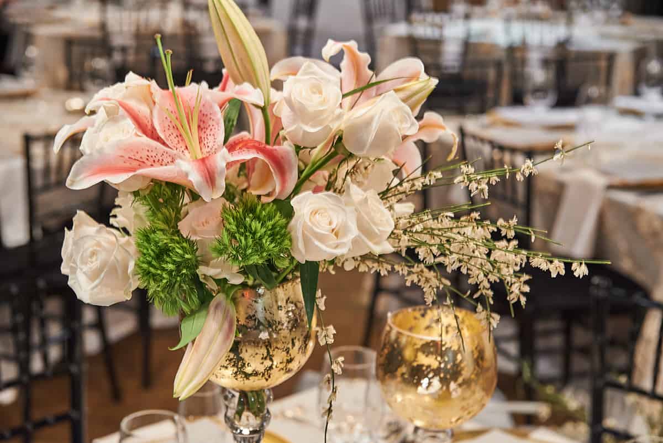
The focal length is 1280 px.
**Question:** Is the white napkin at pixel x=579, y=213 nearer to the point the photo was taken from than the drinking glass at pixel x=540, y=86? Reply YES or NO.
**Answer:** YES

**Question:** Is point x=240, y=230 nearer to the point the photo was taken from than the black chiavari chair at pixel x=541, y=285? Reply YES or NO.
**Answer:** YES

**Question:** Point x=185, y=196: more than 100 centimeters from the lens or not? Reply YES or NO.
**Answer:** YES

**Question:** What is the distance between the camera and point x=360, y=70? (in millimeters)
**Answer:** 2049 millimeters

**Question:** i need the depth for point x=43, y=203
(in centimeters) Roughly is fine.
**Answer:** 382 centimeters

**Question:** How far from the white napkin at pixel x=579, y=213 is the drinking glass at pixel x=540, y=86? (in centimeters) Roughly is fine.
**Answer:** 75 centimeters

